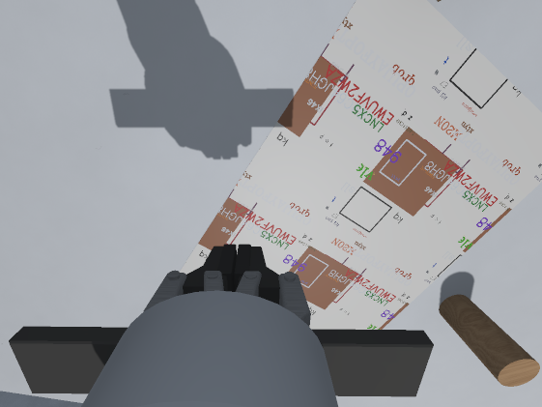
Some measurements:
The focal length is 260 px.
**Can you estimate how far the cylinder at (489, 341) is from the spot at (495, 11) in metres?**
0.244

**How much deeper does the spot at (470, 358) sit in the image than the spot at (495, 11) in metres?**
0.127

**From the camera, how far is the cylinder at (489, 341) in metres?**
0.223

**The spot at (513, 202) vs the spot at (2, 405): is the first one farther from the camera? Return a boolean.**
False

